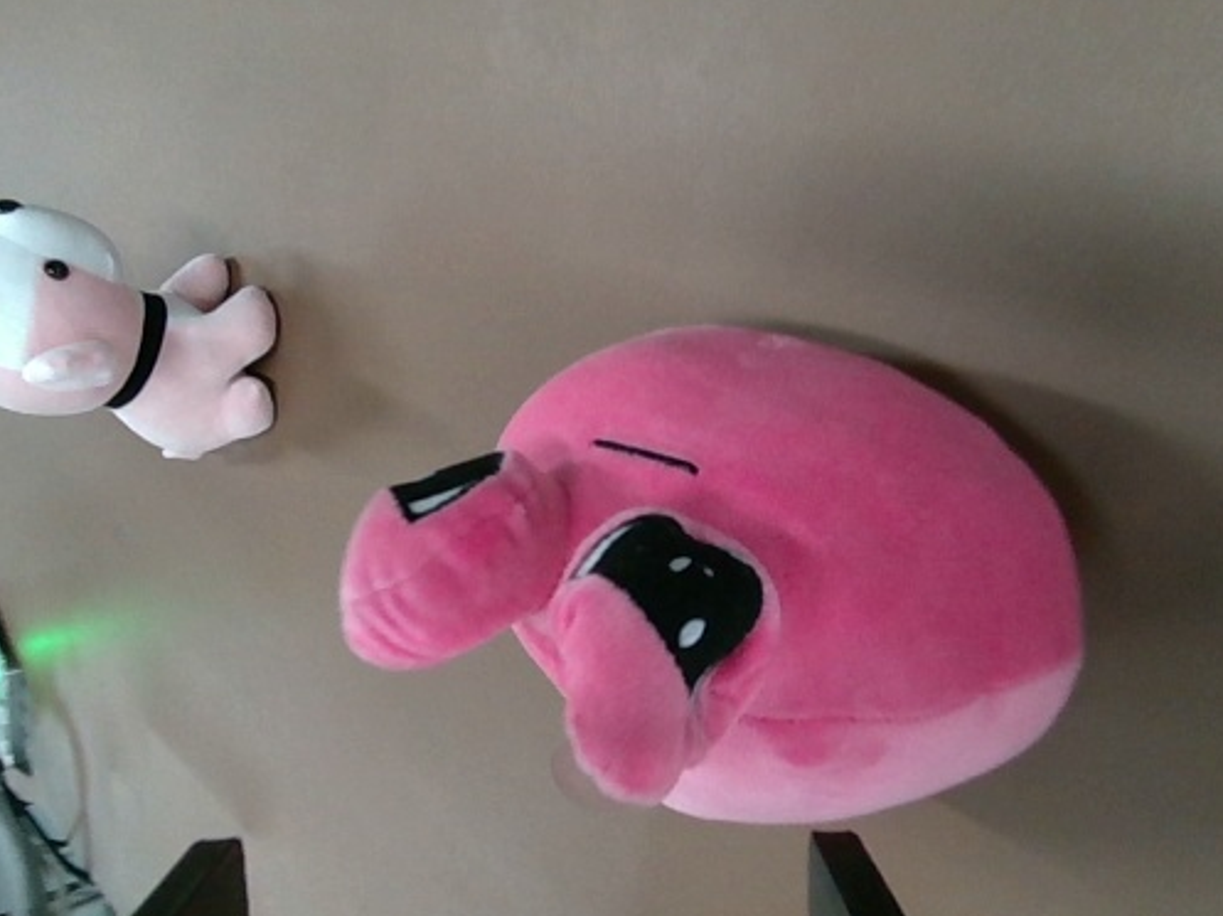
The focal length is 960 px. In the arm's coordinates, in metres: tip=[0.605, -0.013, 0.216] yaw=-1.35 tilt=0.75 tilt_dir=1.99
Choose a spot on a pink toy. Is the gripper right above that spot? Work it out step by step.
Pink toy: at (786, 579)
Going straight down, the gripper lands at: (645, 777)
Gap right in the picture ≈ 0.001 m
Gap up in the picture ≈ 0.028 m
Picture right, in the arm's axes = (cos(yaw), sin(yaw)) = (cos(-1.35), sin(-1.35)) = (0.219, -0.976)
Picture up, in the arm's axes = (-sin(yaw), cos(yaw)) = (0.976, 0.219)
Move = gap right · picture right + gap up · picture up = 0.001 · (0.219, -0.976) + 0.028 · (0.976, 0.219) = (0.028, 0.005) m
New position = tip + move = (0.605, -0.013) + (0.028, 0.005) = (0.633, -0.008) m
Distance to move = √(0.028² + 0.005²) = 0.028 m
Lined up (within 0.02 m)? 0.028 ≥ 0.02, so no
